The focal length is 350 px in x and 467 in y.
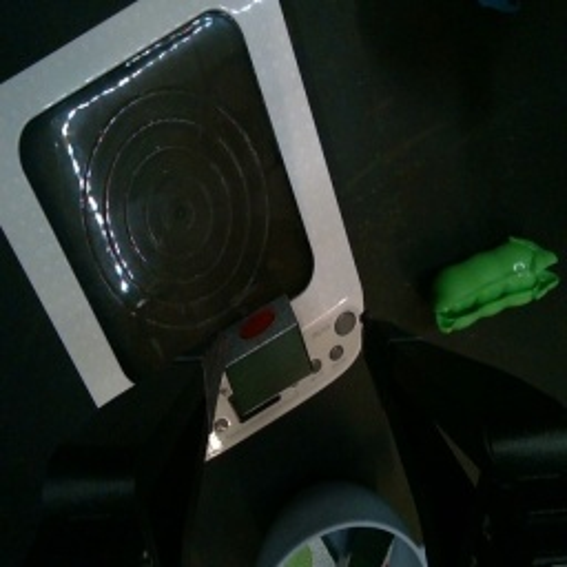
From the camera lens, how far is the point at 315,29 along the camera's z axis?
0.556ft
